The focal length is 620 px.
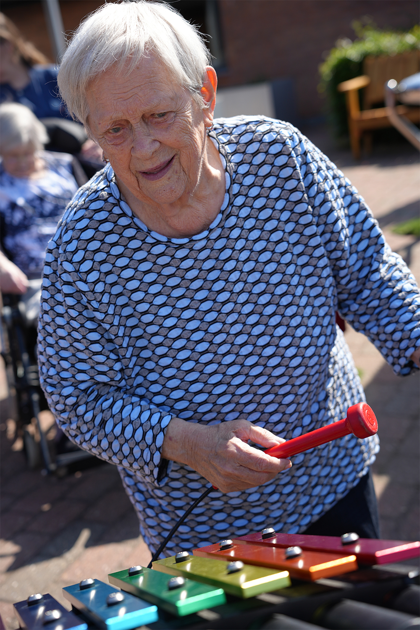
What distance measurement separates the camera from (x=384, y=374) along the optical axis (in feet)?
13.4

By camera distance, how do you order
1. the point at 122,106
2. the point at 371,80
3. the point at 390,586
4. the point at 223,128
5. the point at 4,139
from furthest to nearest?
the point at 371,80, the point at 4,139, the point at 223,128, the point at 122,106, the point at 390,586

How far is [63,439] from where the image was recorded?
3521 millimetres

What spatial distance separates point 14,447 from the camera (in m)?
4.25

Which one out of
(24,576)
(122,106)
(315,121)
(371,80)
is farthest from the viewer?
(315,121)

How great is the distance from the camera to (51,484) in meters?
3.71

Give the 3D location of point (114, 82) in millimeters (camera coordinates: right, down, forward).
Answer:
(-209, -513, 1373)

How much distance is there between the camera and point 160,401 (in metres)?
1.56

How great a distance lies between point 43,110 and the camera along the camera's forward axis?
15.4ft

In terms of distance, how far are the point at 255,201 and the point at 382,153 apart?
9.39 meters

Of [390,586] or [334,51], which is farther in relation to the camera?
[334,51]

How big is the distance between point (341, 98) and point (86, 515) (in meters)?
9.39

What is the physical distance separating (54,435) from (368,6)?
14.0 meters

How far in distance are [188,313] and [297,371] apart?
1.05ft

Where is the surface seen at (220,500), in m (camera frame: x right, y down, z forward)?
(0.03, 0.48, 1.63)

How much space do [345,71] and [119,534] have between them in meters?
9.73

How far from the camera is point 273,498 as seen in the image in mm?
1640

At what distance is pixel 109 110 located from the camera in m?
1.39

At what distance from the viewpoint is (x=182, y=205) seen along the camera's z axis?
154 cm

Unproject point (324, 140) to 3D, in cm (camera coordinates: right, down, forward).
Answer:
(237, -360, 1290)

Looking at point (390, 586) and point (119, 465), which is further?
point (119, 465)

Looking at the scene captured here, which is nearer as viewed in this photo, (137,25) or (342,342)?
(137,25)

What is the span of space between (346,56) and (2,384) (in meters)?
8.45
